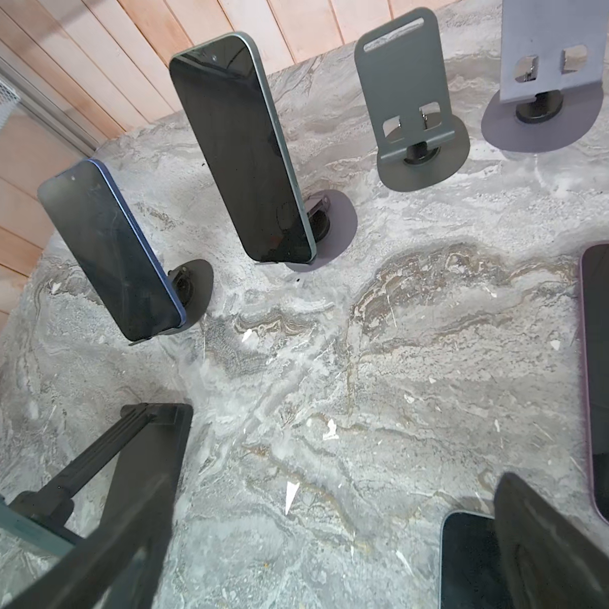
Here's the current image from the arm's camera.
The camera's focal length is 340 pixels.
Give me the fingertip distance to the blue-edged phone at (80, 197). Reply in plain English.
Distance from the fingertips to the blue-edged phone at (80, 197): 31.4 cm.
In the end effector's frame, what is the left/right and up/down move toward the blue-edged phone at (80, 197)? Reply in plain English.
The alignment correction needed for the blue-edged phone at (80, 197) in the end effector's frame is 21.6 cm to the left and 3.3 cm up.
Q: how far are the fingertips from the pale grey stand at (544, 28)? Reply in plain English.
Measured from the fingertips, the pale grey stand at (544, 28) is 28.4 cm away.
